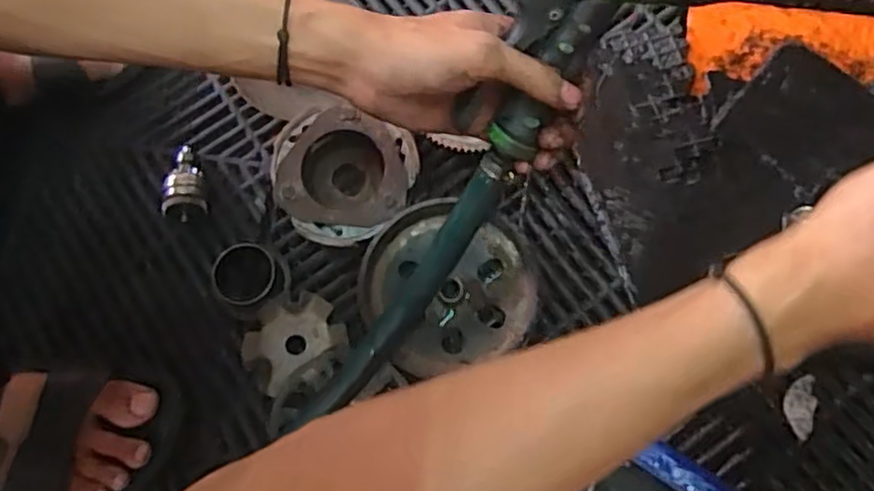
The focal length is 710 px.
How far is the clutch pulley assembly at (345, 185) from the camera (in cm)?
56.8
